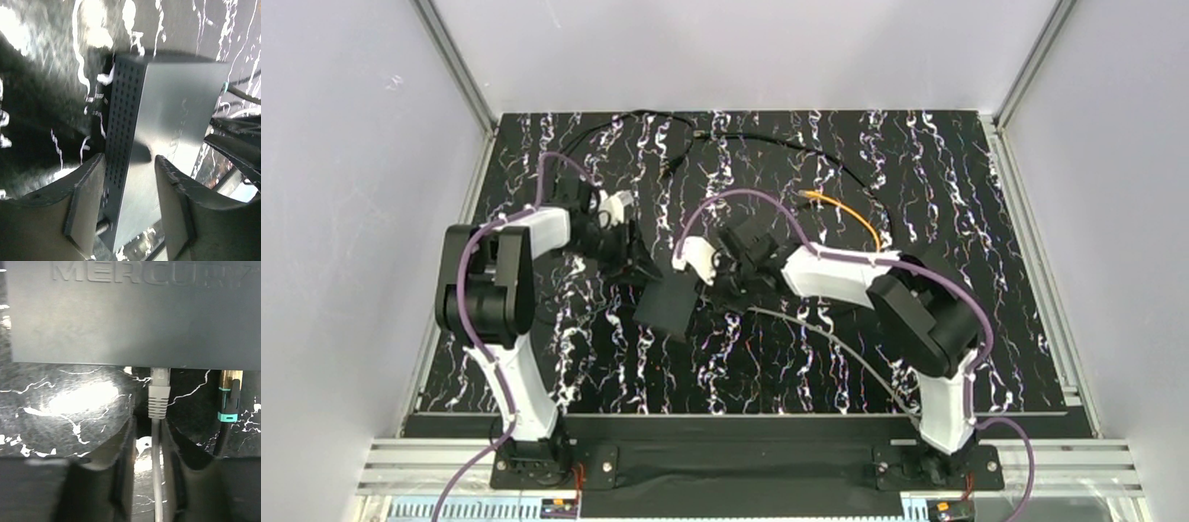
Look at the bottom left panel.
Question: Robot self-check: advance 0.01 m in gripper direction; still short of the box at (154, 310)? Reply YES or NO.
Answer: YES

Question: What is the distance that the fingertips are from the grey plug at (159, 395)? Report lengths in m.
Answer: 0.025 m

